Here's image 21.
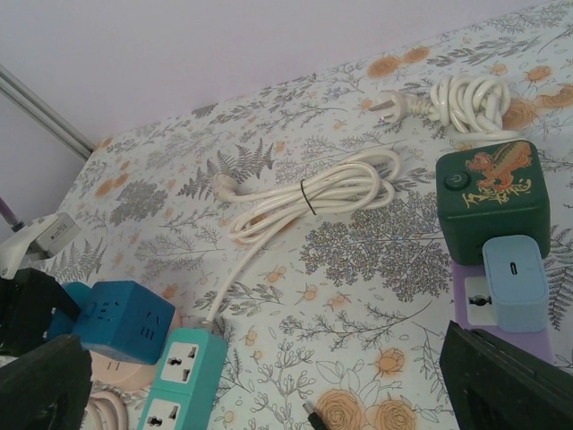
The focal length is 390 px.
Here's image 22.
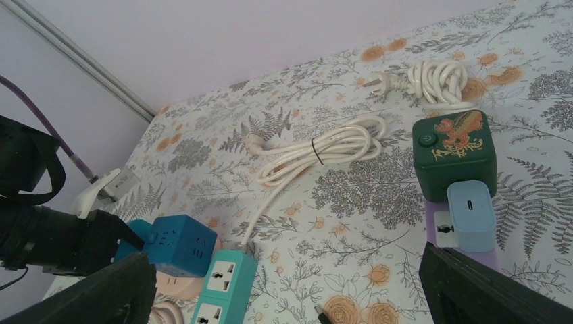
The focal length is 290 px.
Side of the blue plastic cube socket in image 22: right.
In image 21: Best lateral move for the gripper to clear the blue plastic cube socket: left.
